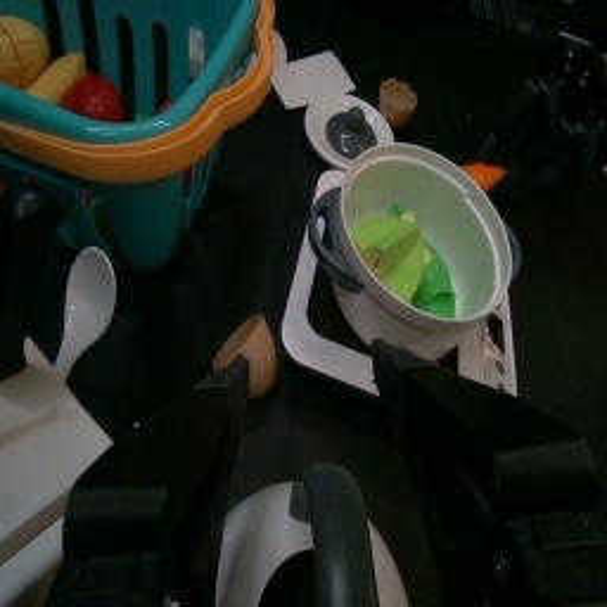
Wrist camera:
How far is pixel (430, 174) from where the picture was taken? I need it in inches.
13 inches
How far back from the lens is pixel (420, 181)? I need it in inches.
13 inches
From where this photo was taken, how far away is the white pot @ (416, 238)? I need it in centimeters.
28 centimeters
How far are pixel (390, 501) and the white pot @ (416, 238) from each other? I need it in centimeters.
14 centimeters
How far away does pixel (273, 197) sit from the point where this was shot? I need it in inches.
14 inches
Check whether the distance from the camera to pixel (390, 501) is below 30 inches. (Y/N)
Y
